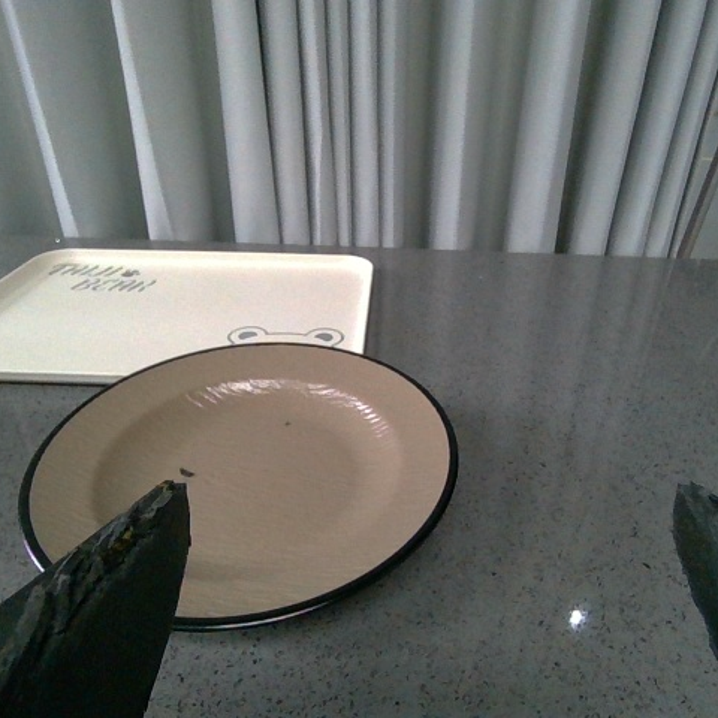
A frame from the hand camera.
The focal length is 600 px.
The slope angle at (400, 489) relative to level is 30°.
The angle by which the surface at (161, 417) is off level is 35°.
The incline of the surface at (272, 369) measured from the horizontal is 35°.
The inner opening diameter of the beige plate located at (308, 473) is 20.1 centimeters.
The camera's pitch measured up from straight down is 60°.
